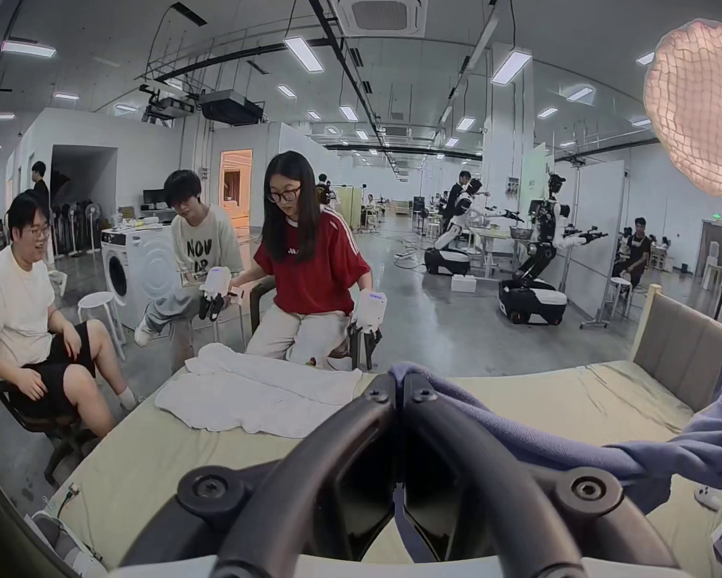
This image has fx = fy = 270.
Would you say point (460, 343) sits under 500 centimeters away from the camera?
Yes.
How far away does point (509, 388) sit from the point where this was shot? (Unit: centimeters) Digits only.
85.0
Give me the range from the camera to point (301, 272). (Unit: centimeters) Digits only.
114.3
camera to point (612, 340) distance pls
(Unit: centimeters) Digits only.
183.4
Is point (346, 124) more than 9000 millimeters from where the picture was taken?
No.
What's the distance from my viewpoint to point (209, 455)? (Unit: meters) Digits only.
0.569
